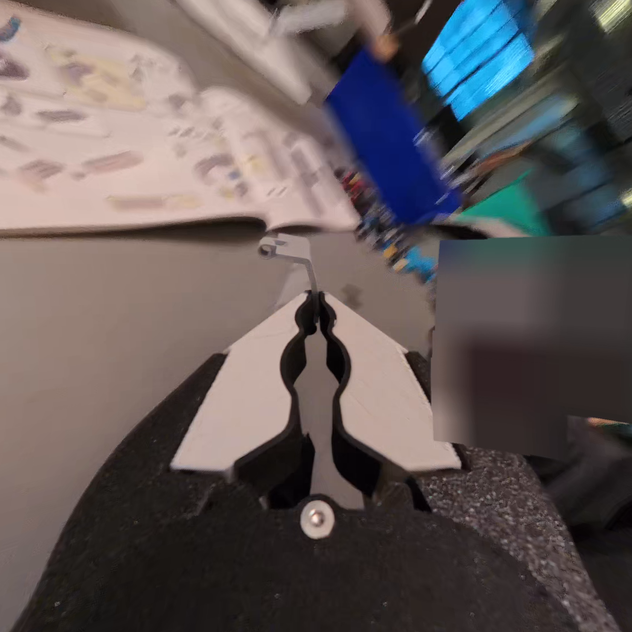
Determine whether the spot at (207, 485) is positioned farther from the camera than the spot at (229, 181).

no

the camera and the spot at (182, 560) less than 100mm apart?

yes

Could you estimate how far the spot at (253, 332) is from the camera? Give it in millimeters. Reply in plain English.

About 104mm from the camera.

